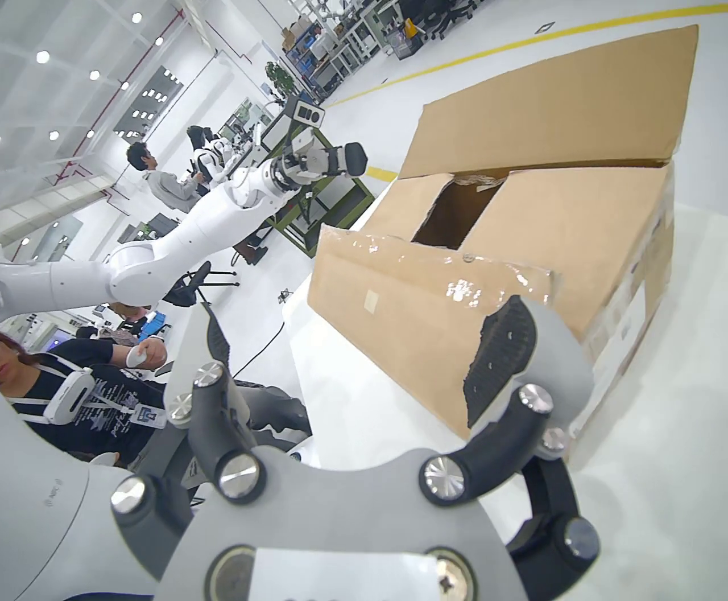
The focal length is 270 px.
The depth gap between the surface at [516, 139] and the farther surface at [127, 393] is 0.616 metres.
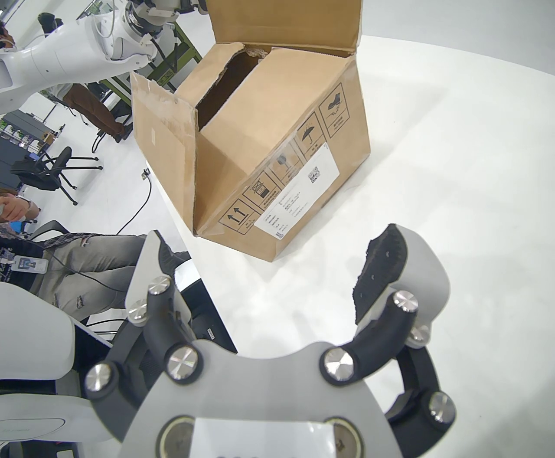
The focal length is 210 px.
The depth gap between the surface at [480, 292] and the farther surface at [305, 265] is 0.111 metres.
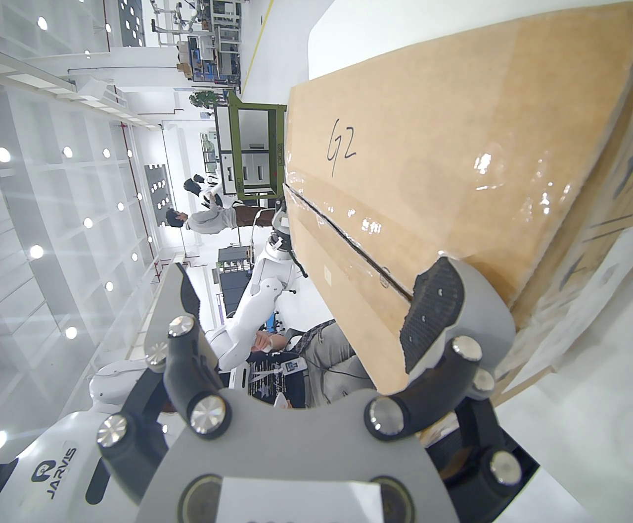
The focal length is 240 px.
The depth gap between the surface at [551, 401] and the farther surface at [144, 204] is 5.897 metres.
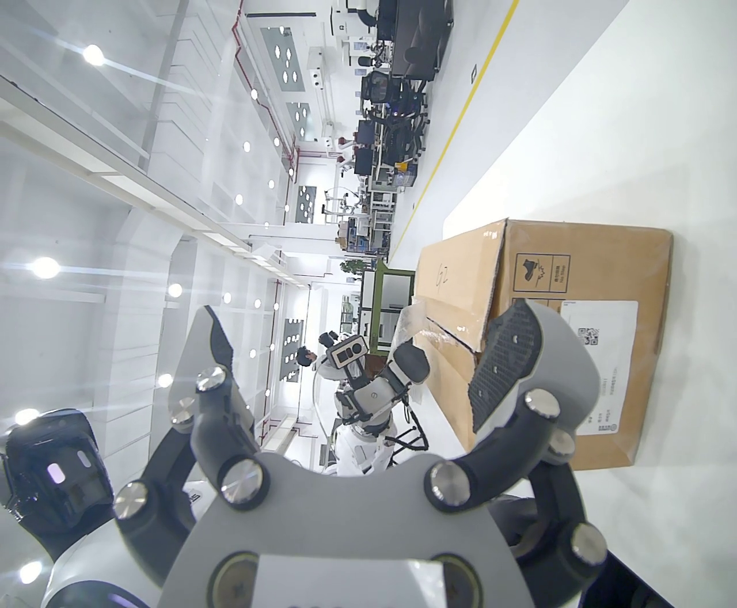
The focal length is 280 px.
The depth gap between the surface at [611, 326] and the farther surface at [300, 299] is 6.837 metres.
